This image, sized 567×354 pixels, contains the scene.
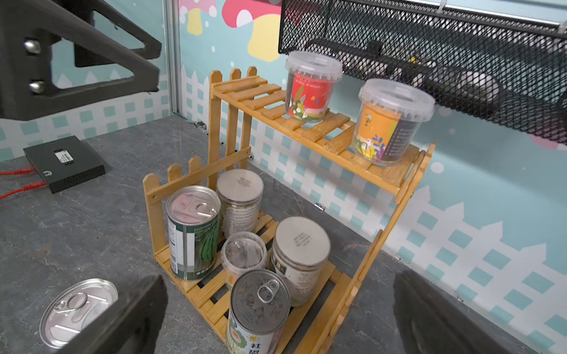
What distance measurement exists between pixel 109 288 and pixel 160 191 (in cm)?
13.1

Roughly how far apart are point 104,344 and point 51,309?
34.5 centimetres

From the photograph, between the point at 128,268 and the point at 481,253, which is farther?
the point at 481,253

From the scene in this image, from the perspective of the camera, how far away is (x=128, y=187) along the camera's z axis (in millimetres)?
550

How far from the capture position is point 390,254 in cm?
60.1

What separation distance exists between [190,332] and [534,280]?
1.901 ft

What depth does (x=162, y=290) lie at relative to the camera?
0.101m

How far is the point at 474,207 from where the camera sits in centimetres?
46.2

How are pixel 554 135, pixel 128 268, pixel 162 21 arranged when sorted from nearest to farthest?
pixel 554 135 → pixel 128 268 → pixel 162 21

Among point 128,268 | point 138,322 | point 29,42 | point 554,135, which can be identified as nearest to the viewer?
point 138,322

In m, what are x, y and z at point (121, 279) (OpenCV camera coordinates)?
(-0.262, 0.152, 0.403)

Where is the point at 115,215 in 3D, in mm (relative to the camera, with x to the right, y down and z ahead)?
(-337, 70, 489)

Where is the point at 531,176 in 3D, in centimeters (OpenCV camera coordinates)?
(39.5, -0.2, 39.7)

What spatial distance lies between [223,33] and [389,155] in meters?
0.599

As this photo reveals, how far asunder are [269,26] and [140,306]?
2.000ft

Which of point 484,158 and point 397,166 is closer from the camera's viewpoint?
point 397,166

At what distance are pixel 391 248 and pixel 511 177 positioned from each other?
268mm

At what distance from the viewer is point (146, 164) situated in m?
0.620

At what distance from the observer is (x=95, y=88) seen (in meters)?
0.154

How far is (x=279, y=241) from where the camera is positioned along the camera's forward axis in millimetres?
366

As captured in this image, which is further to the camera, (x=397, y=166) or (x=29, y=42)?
(x=397, y=166)

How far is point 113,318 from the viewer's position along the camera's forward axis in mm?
73

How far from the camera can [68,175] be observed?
1.662ft
